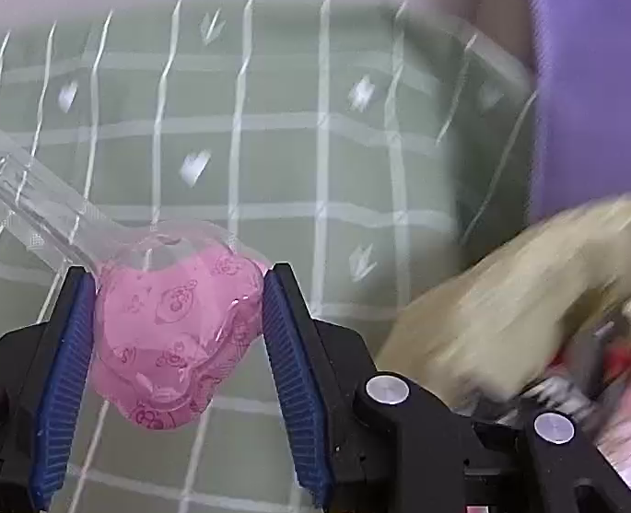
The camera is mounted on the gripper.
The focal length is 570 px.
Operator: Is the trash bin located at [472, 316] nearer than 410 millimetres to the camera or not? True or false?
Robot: True
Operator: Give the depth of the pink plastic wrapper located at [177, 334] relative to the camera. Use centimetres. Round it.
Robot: 12 centimetres
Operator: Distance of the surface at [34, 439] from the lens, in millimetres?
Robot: 70 millimetres
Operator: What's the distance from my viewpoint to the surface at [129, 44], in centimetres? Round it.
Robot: 32 centimetres
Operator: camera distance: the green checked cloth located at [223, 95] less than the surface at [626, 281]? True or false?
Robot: False
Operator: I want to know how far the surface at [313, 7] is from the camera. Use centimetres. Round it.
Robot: 32 centimetres
